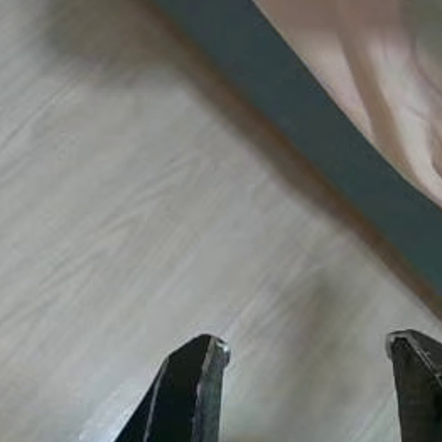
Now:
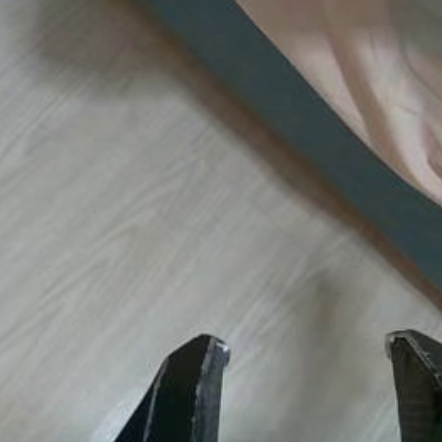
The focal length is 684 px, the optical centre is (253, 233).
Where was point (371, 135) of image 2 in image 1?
[377, 136]
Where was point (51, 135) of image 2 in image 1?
[55, 123]
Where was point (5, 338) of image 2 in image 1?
[2, 323]
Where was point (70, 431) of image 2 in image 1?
[63, 419]
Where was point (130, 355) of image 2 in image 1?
[126, 345]
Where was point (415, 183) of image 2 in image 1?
[419, 185]
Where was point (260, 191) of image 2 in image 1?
[261, 188]
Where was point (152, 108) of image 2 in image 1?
[157, 101]
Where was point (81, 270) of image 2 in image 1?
[81, 259]
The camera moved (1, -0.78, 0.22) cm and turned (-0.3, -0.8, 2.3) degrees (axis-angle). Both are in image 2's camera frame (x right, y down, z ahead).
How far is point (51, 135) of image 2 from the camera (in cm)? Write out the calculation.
In image 1: (55, 123)
Lens distortion: small
Corrected for the turn = (55, 123) rotated by (0.3, 0.8, -2.3) degrees = (61, 128)
Parallax in x = 61 − 51 = 10 px
Pixels from centre = 61 − 253 = -192 px
Depth = (focal length × move right − pixels from centre × move ahead) ÷ parallax = (684 × 1 − (-192) × 0.22) ÷ 10 = (684 − (-42.24)) ÷ 10 = 726.24 ÷ 10 = 72.6 cm
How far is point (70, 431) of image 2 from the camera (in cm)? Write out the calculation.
In image 1: (63, 419)
Lens distortion: small
Corrected for the turn = (63, 419) rotated by (0.3, 0.8, -2.3) degrees = (81, 422)
Parallax in x = 81 − 70 = 11 px
Pixels from centre = 81 − 253 = -172 px
Depth = (focal length × move right − pixels from centre × move ahead) ÷ parallax = (684 × 1 − (-172) × 0.22) ÷ 11 = (684 − (-37.84)) ÷ 11 = 721.84 ÷ 11 = 65.6 cm
